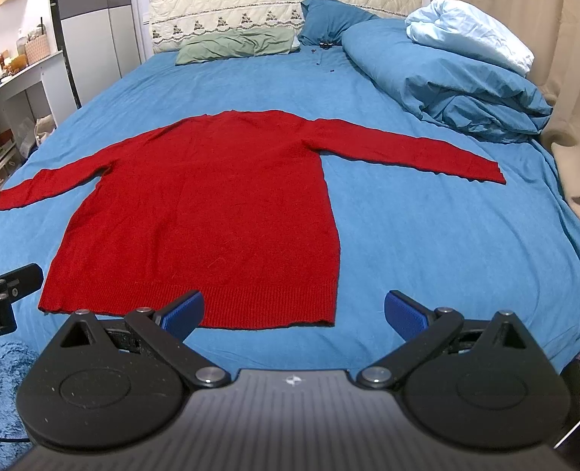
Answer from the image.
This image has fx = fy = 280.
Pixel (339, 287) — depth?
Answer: 0.28 metres
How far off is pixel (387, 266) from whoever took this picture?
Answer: 0.29 metres
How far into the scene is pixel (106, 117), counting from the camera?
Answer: 0.71 metres
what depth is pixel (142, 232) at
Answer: 0.31 metres
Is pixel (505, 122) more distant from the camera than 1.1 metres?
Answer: no
